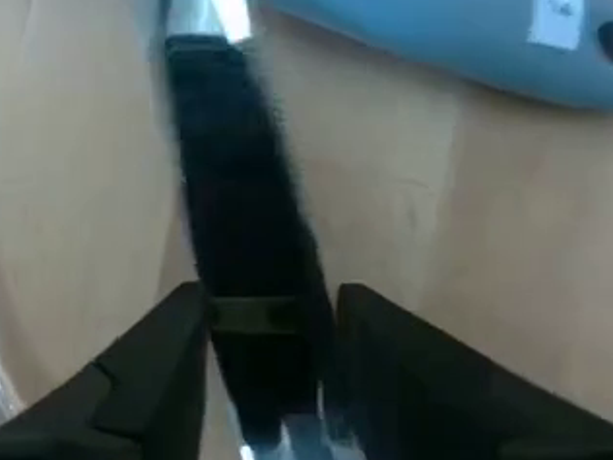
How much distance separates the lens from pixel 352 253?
10.7 centimetres

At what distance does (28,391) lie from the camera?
0.10 m

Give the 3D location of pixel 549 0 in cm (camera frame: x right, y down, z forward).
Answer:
(3.5, -3.4, 9.7)

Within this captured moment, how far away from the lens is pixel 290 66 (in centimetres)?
10.2

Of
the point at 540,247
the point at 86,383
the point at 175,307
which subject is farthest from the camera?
the point at 540,247

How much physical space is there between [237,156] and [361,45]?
3.1cm

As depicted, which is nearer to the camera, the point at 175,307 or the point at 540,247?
the point at 175,307

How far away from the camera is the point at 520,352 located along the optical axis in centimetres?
11.4

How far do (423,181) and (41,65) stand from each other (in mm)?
65

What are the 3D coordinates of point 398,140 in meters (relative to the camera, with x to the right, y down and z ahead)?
(0.015, -0.015, 0.107)

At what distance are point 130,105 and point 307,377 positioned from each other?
51 millimetres

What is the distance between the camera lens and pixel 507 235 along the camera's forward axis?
0.11 metres

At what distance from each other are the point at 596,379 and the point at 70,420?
9.3 cm

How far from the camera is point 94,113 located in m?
0.10

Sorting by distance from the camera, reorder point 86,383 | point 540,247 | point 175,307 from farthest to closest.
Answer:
point 540,247, point 175,307, point 86,383

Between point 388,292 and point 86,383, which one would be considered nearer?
point 86,383

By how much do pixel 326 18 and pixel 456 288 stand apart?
0.163 ft

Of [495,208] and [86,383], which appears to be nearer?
[86,383]

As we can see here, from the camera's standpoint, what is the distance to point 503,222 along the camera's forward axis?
11.1cm

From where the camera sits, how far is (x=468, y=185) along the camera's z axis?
10.9 cm

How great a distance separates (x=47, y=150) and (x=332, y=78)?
48 mm

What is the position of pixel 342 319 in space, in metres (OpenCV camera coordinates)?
(0.005, 0.014, 0.103)

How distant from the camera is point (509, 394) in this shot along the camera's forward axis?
0.07 m
